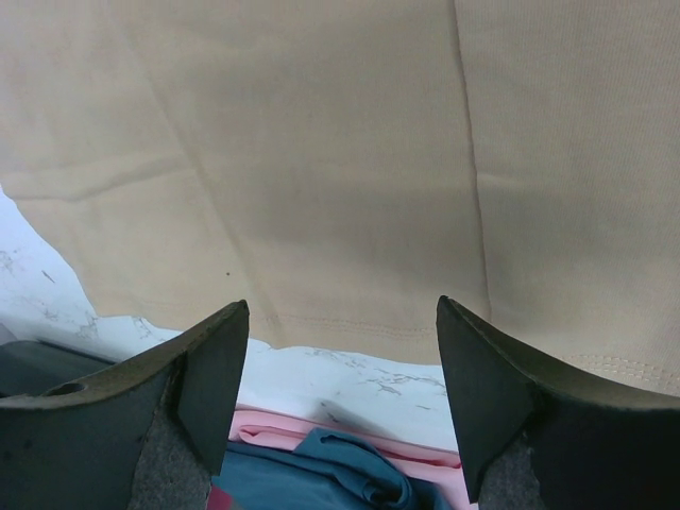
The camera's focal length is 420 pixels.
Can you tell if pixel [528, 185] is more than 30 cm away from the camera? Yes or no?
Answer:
No
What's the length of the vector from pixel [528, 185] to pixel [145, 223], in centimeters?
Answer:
roughly 18.5 cm
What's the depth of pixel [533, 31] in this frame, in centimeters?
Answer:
It's about 10.3 cm away.
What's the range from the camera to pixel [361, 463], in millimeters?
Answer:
259 mm from the camera.
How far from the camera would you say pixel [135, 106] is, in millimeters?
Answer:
Looks like 168 mm.
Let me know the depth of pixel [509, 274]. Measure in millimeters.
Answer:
I'd say 153 mm.
